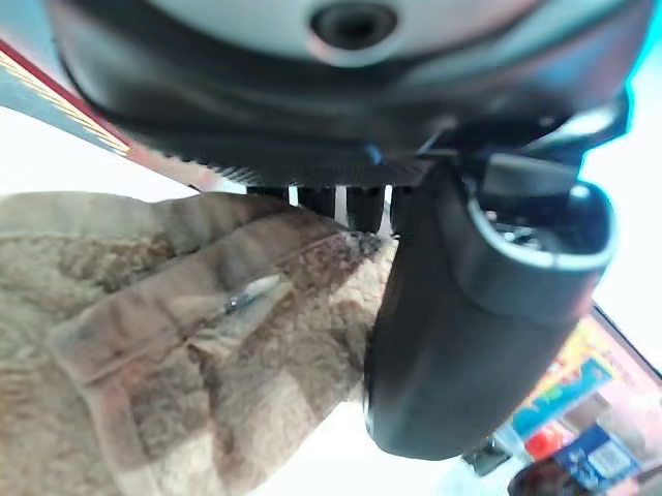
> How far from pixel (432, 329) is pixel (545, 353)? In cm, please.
2.5 cm
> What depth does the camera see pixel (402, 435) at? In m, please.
0.087 m
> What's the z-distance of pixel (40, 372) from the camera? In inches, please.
3.1 in
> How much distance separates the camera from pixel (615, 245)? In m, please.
0.063 m
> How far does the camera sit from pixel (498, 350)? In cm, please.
6.5 cm
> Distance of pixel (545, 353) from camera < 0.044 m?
no
